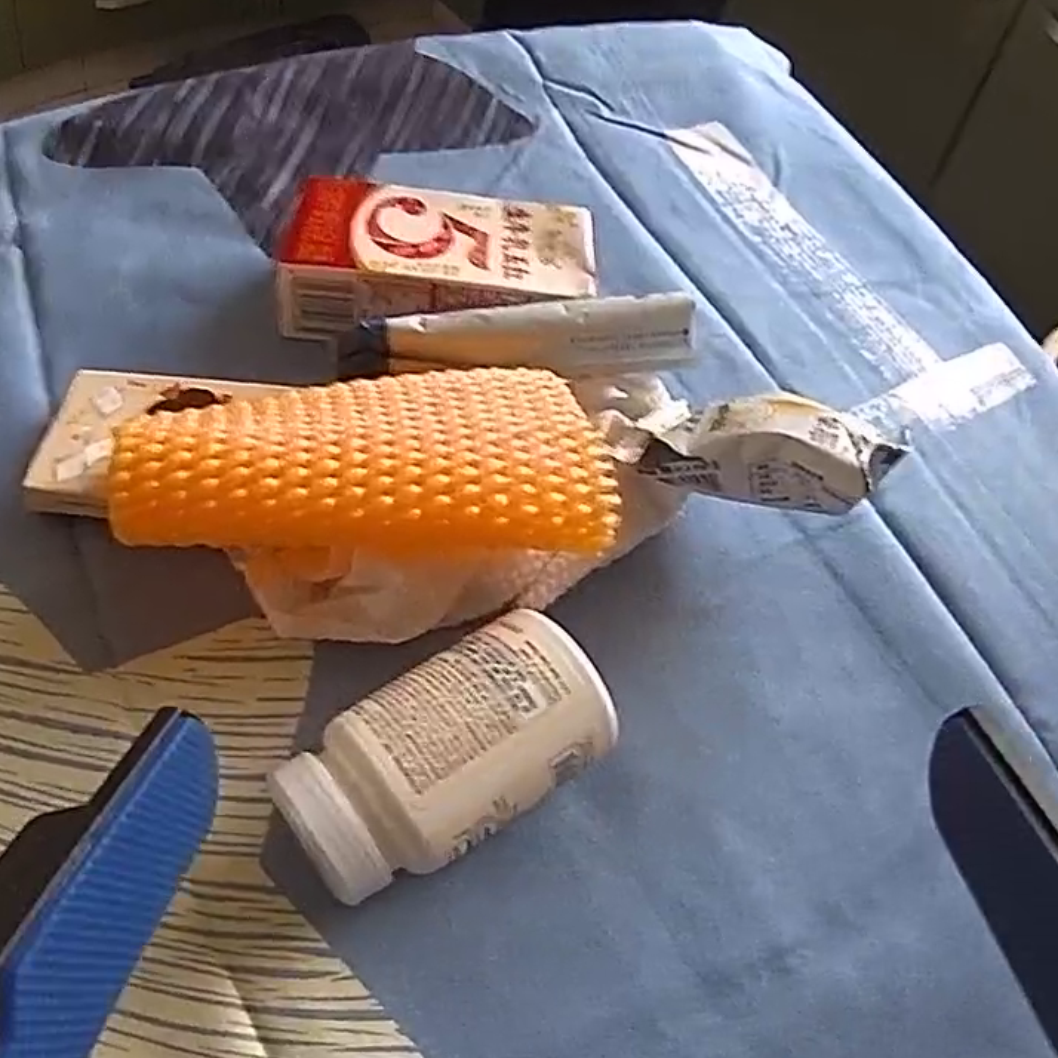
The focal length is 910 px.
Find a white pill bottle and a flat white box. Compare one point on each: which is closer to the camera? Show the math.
White pill bottle: at (457, 753), depth: about 20.9 cm
Flat white box: at (94, 434), depth: about 27.1 cm
Depths: 20.9 < 27.1
Answer: white pill bottle
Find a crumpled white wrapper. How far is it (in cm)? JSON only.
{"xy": [775, 457], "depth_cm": 26.8}
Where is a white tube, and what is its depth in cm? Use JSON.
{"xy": [538, 334], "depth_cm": 30.6}
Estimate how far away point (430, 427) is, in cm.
25.7
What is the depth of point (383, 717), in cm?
21.3
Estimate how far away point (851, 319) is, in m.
0.398
